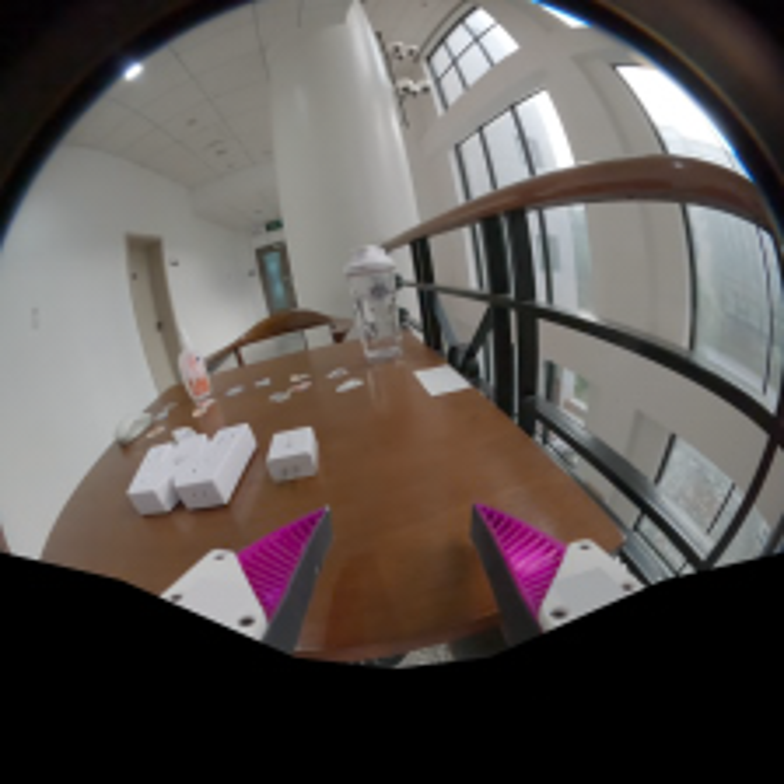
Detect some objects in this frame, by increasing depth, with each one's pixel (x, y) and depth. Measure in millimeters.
1. small white piece: [586, 579], 67 mm
2. small white piece: [218, 589], 68 mm
3. white box: [152, 488], 221 mm
4. white box: [211, 477], 235 mm
5. white box: [292, 453], 268 mm
6. white paper sheet: [442, 379], 440 mm
7. clear plastic bottle: [372, 274], 483 mm
8. clear plastic bottle: [194, 372], 517 mm
9. brown wooden chair: [292, 320], 1227 mm

